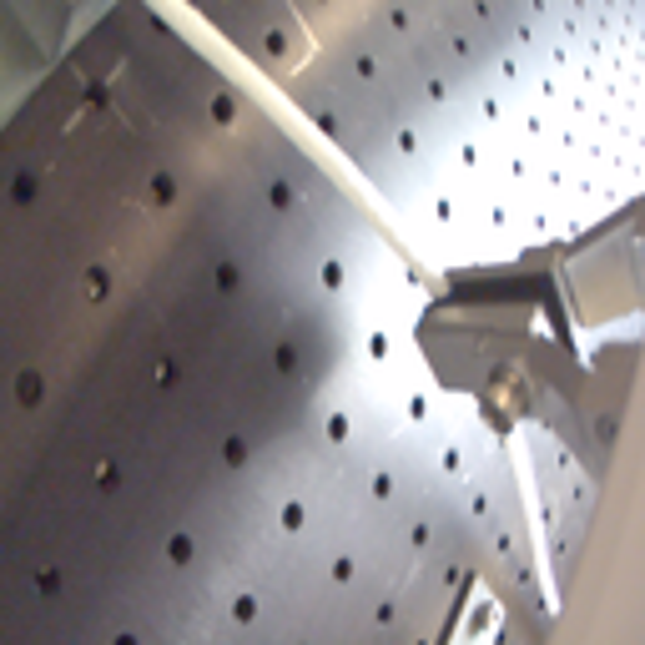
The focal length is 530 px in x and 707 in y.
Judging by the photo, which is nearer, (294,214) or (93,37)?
(93,37)

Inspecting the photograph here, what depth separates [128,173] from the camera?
0.398ft

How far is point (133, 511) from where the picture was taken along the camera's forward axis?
0.399 feet

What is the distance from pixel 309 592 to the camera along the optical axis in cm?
15.2

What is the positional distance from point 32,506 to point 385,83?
143 mm

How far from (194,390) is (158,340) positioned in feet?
0.04

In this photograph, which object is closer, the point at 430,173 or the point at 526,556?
the point at 430,173

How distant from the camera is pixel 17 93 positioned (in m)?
0.10

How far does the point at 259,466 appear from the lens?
0.469 feet

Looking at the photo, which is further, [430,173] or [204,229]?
[430,173]

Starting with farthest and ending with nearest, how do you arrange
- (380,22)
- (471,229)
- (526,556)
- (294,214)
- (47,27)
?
(526,556)
(471,229)
(380,22)
(294,214)
(47,27)

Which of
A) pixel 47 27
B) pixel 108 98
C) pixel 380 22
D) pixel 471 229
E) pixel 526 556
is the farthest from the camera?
pixel 526 556

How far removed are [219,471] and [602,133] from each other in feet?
0.86

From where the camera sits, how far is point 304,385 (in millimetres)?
152

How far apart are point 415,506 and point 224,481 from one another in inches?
2.88

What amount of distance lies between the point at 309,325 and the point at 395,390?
0.04 m

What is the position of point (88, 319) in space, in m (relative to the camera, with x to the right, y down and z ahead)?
(-0.056, -0.001, 0.116)

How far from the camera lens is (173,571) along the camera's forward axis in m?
0.13

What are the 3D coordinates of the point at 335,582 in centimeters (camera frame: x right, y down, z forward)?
(0.2, 6.0, 15.8)

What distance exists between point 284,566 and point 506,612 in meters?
0.12

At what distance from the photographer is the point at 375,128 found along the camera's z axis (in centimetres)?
16.9

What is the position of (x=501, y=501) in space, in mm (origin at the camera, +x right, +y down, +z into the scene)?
(73, 55, 209)

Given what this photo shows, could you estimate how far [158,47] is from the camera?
12.5 cm
